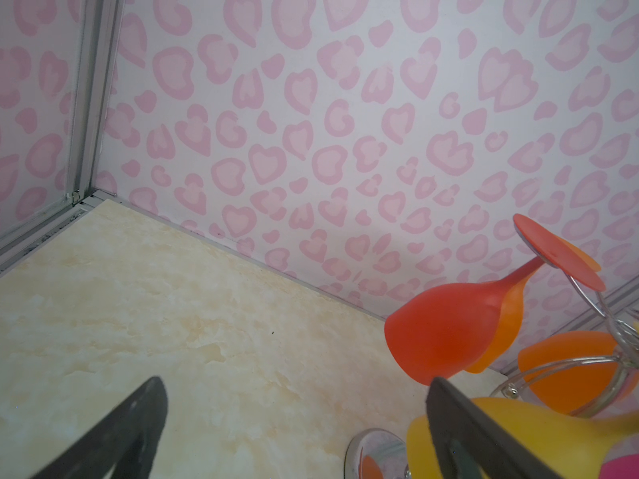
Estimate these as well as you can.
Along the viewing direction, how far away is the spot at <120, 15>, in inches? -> 14.6
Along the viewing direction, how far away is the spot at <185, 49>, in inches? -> 15.9
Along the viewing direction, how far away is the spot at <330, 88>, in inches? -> 18.1
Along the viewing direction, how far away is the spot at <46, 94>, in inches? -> 13.3
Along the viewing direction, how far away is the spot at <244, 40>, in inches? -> 16.2
